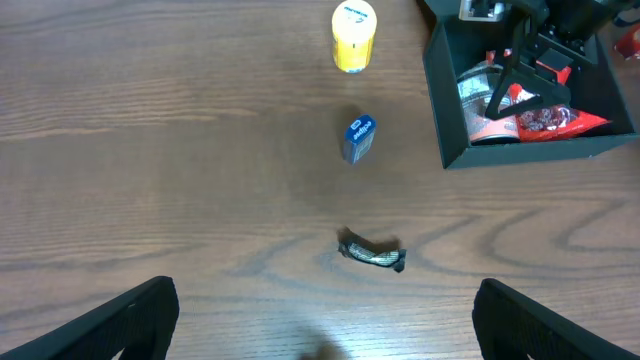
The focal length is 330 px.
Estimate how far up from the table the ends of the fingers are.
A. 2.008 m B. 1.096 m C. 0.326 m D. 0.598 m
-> C. 0.326 m
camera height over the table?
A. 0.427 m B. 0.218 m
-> A. 0.427 m
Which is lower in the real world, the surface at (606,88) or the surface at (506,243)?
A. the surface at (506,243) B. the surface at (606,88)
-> A. the surface at (506,243)
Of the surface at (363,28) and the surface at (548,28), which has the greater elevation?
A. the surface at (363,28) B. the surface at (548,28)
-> B. the surface at (548,28)
